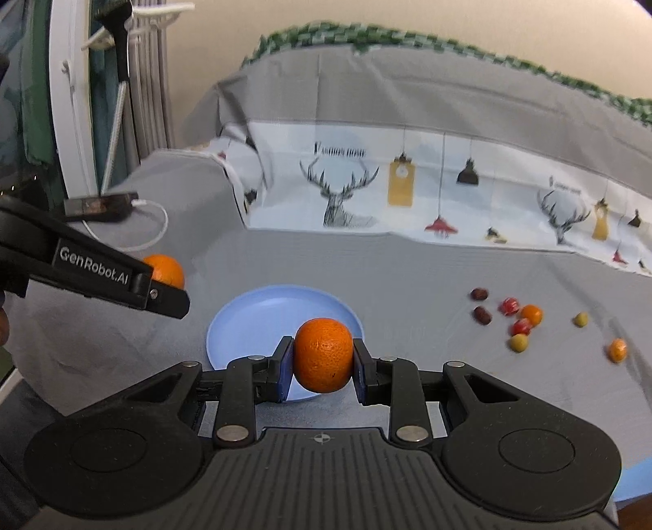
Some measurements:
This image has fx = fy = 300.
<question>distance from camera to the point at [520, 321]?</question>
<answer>Close to 40.4 cm.</answer>
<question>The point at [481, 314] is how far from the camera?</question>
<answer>Maybe 43.2 cm.</answer>
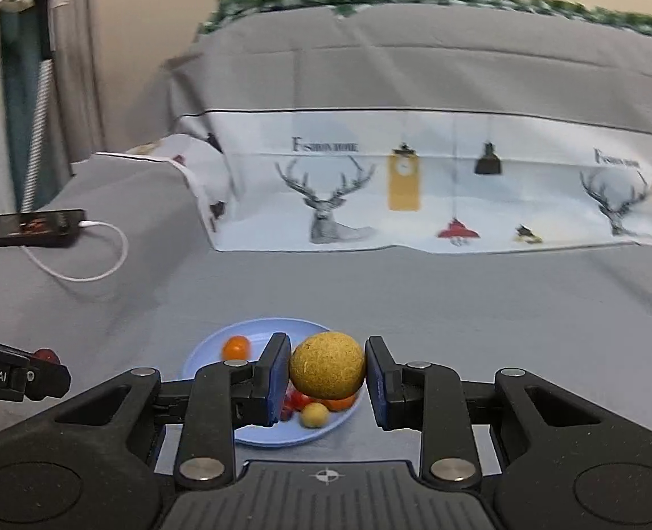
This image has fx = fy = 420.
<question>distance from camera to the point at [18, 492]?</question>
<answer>Close to 4.4 cm.</answer>
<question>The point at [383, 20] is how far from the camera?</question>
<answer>Maybe 74.6 cm.</answer>
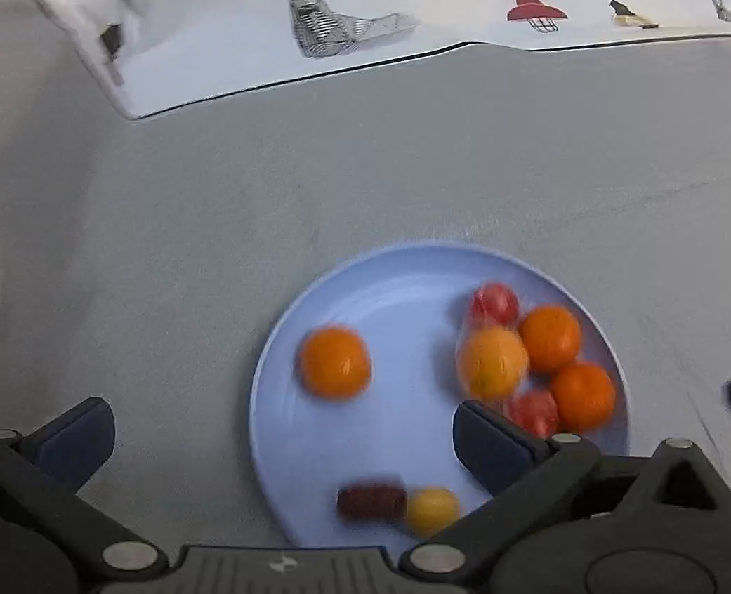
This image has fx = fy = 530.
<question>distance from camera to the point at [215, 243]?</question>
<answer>Close to 33.4 cm.</answer>
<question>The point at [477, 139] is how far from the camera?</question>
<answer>Maybe 40.0 cm.</answer>
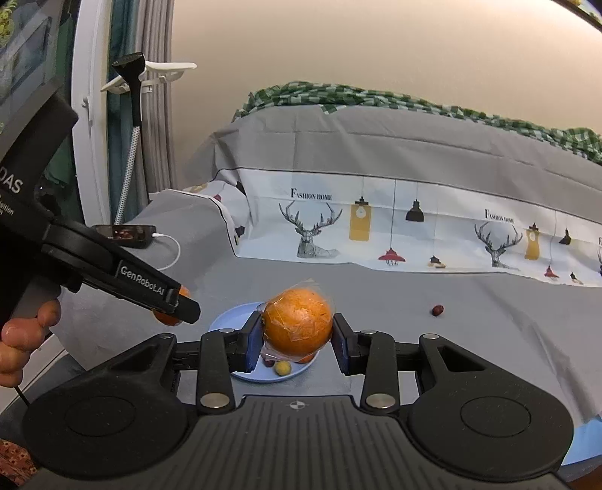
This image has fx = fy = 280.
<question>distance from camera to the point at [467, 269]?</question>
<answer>Close to 72.8 cm.</answer>
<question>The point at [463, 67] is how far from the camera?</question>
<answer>Maybe 73.7 cm.</answer>
